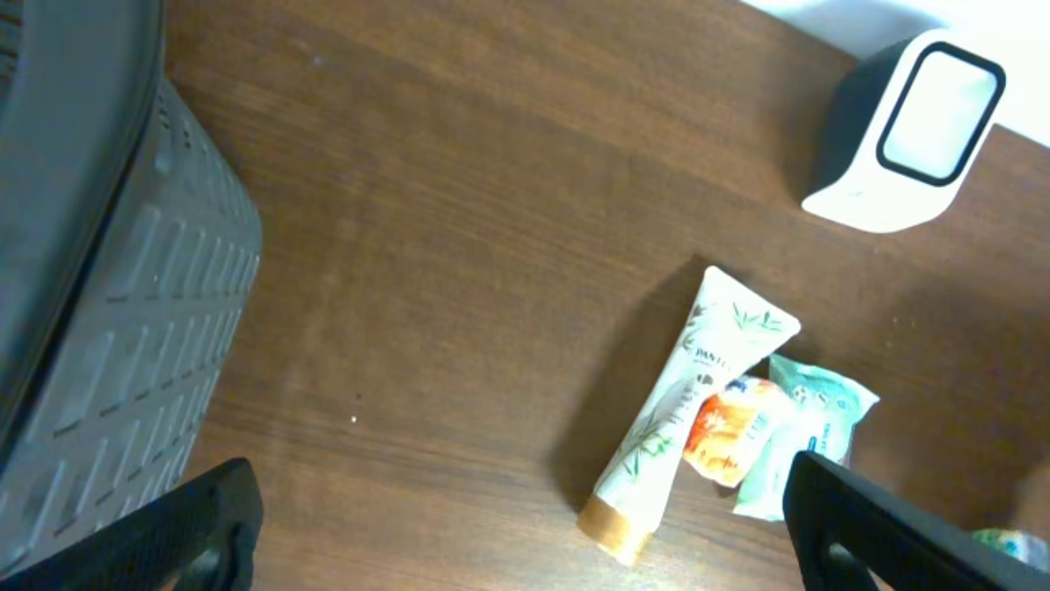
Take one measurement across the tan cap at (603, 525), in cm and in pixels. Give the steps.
Actual size ≈ 4.6 cm
Endpoints: (581, 510), (641, 551)
Size in pixels = sqrt((641 - 581)^2 + (551 - 510)^2) = 73 px
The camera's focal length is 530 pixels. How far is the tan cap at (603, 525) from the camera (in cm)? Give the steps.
Depth = focal length * actual size / size in pixels = 530 * 4.6 / 73 = 33.4 cm
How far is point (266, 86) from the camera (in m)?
0.352
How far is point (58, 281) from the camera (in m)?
0.088
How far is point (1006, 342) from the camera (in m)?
0.474
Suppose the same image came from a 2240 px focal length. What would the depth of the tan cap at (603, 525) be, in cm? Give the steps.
Depth = focal length * actual size / size in pixels = 2240 * 4.6 / 73 = 141.2 cm
